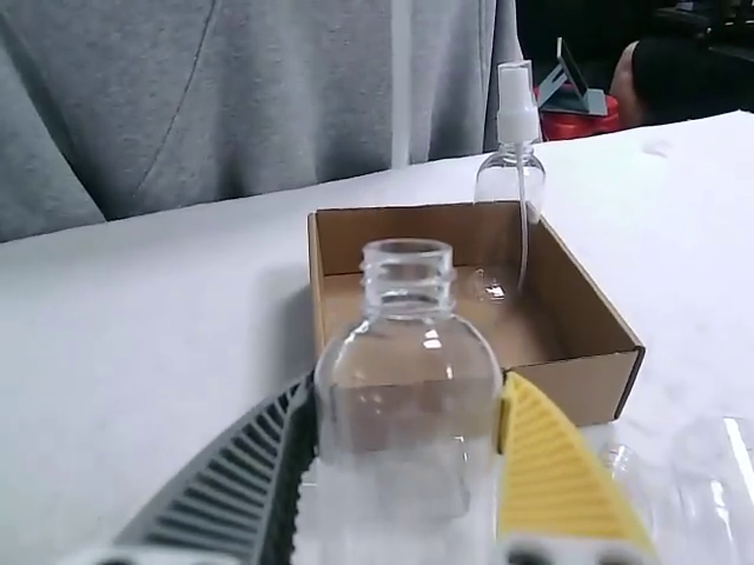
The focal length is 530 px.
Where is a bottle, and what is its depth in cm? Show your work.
Position in the image: (409, 383)
Endpoints: (317, 401), (498, 401)
Size in pixels = 498 - 317 = 181 px
True size ≈ 3.9 cm
Distance from the camera = focal length * true size / size in pixels = 530 * 3.9 / 181 = 11.4 cm
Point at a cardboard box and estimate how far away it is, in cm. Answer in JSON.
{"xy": [561, 336], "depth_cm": 29.5}
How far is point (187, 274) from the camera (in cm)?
36.9
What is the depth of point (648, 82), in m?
1.41
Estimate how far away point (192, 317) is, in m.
0.34
